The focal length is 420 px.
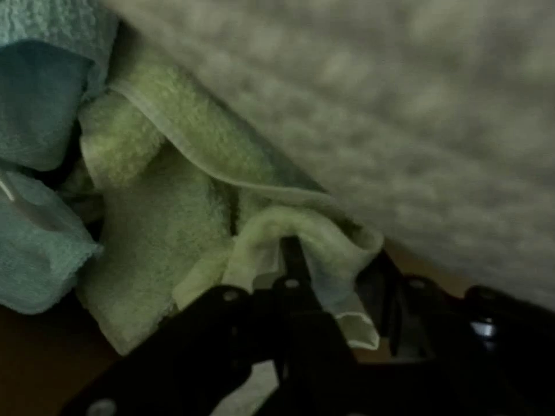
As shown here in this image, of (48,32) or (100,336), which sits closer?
(48,32)

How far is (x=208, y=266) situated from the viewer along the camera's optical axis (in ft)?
0.583

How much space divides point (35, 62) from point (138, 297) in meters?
0.107

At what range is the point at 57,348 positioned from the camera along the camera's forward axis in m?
0.204

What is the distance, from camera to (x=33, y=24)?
0.448 feet

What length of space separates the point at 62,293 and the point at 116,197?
0.055 m

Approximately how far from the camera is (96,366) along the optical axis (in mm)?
209

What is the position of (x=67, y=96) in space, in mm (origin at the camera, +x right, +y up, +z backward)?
(-90, 47, -177)

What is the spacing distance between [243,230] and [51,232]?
0.082 m

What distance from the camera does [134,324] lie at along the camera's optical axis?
0.184m

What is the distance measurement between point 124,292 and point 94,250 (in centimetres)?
2.9

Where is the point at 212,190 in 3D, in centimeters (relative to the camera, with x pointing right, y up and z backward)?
(-2.8, 0.8, -18.2)

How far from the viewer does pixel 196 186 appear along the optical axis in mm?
183

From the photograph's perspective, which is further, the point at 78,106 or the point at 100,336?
the point at 100,336

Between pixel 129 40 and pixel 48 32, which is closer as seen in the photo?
pixel 48 32

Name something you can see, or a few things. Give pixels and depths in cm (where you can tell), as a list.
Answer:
- cloth [169, 214]: 19.6 cm
- basket [436, 133]

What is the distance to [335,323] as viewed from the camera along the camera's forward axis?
0.094m

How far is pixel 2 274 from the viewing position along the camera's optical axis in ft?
0.686
